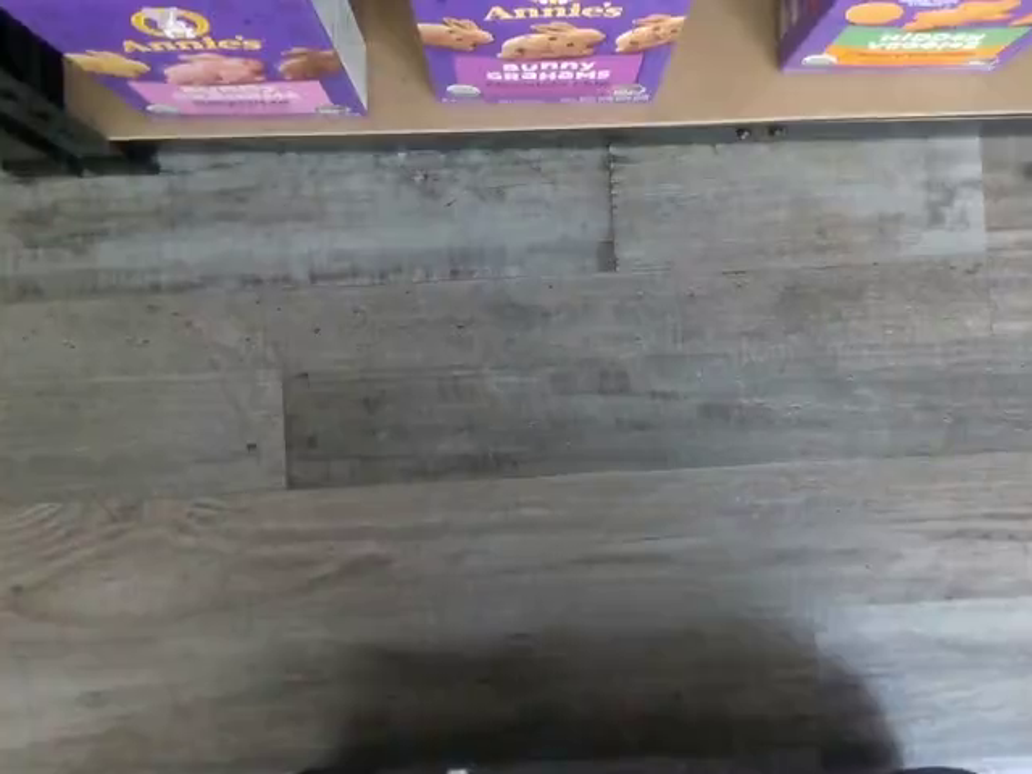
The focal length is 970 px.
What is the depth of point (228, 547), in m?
0.69
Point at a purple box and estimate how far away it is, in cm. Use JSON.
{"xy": [536, 49], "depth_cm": 52.8}
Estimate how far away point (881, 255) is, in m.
0.69
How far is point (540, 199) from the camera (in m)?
0.69
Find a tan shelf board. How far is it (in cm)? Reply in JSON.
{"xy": [726, 79], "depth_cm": 62.6}
